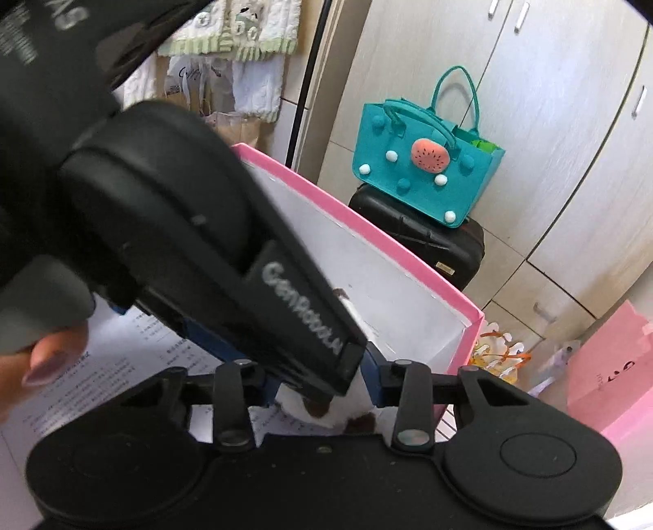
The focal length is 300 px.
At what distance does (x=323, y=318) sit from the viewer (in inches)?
2.65

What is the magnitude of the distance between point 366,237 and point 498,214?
73.4 cm

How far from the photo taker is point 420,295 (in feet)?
0.565

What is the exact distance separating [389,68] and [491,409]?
87.0 cm

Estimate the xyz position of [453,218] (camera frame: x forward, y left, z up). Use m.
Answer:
(0.625, -0.289, 0.142)

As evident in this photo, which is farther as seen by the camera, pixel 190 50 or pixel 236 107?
pixel 236 107

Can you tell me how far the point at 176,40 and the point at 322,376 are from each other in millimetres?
949

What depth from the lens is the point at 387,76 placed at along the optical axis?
681mm

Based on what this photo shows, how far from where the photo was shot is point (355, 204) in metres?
0.713

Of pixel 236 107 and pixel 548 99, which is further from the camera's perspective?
pixel 236 107

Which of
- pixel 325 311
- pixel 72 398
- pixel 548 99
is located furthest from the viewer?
pixel 548 99

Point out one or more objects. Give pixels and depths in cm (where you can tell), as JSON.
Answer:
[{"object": "teal felt bag", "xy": [424, 179], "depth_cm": 61.9}, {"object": "black suitcase", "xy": [428, 245], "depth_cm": 66.7}, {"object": "toy", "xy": [322, 412]}]

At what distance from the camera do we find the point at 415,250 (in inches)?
27.08

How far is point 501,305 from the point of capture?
2.853 ft

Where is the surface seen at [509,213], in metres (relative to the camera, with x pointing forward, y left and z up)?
(0.710, -0.513, 0.188)

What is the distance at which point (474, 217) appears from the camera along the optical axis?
0.779 m

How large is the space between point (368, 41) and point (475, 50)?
29.3cm

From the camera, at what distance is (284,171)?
201 mm
